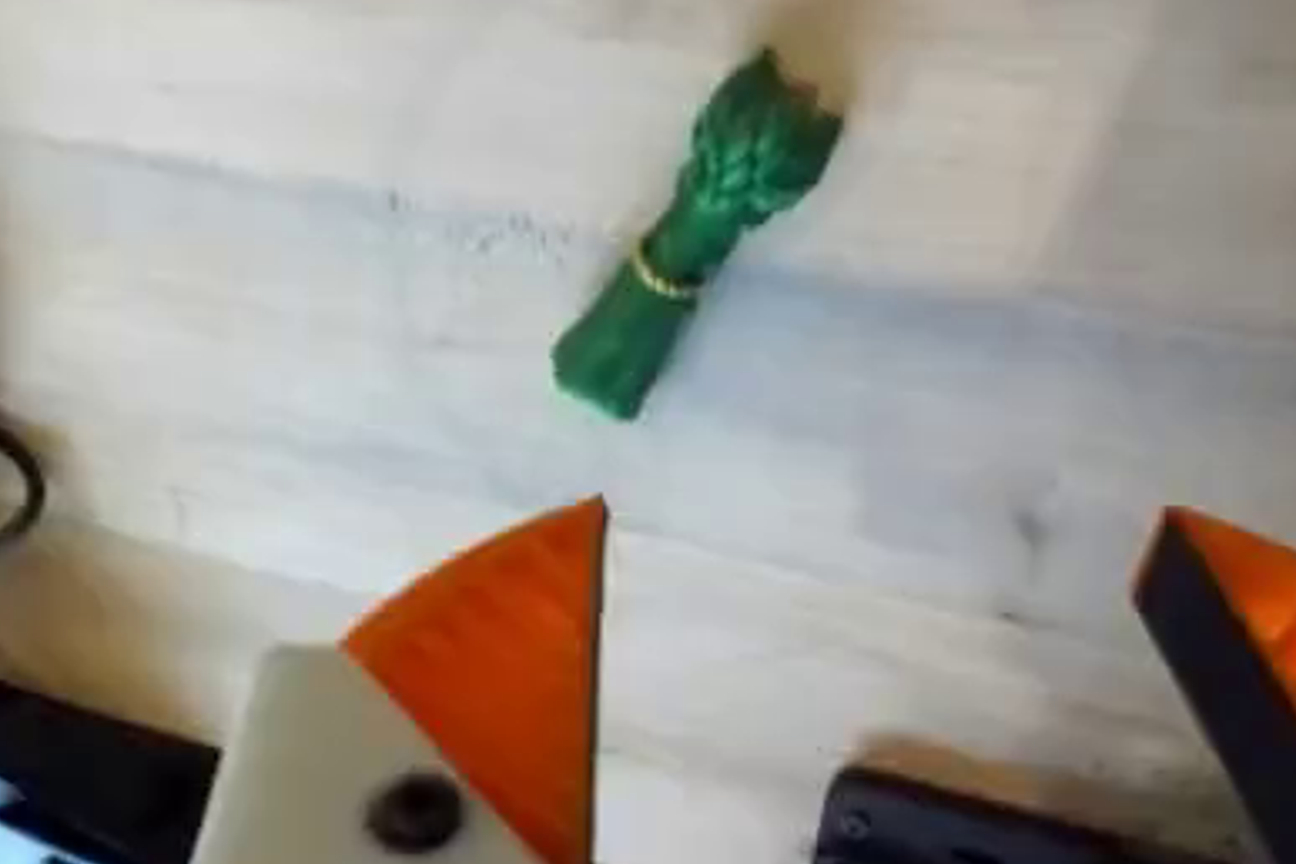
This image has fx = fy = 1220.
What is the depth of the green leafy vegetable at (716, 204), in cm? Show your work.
True size ≈ 9.6 cm
Endpoints: (579, 398), (801, 87)
Size in the image = √((801 − 579)² + (398 − 87)²) = 382 px
Depth = focal length × true size ÷ size in the image = 1220 × 9.6 ÷ 382 = 30.7 cm
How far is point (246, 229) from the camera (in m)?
0.386
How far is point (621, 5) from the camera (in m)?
0.317
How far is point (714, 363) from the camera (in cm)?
33.8
